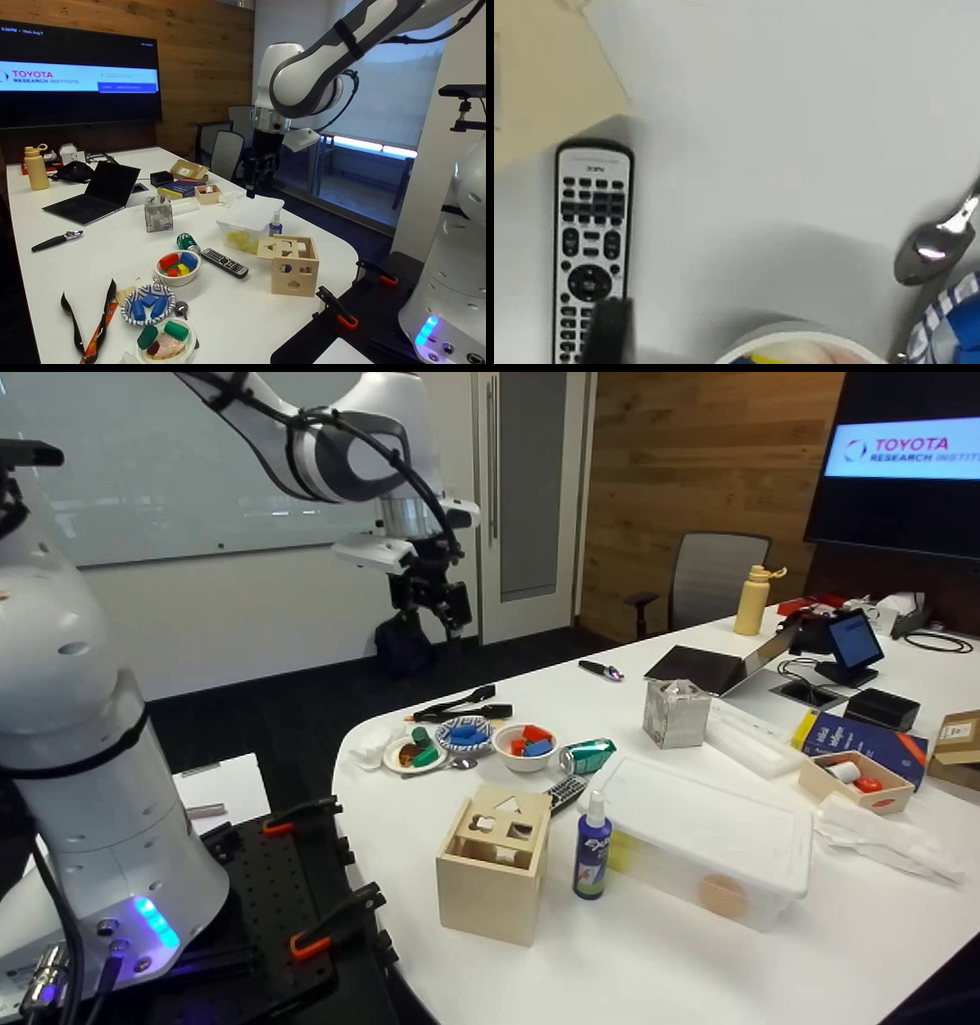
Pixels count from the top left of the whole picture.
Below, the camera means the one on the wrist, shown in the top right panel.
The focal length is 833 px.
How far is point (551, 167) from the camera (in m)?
0.55
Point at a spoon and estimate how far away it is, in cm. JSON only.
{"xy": [938, 247], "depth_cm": 57.6}
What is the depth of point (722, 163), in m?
0.55
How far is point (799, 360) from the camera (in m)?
0.61
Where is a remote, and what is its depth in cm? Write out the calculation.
Location: (593, 221)
Endpoints: (550, 257), (630, 260)
Size in the image = sqrt((630 - 550)^2 + (260 - 257)^2) = 80 px
Real size ≈ 5.3 cm
Distance from the camera = focal length * real size / size in the image = 833 * 5.3 / 80 = 55.2 cm
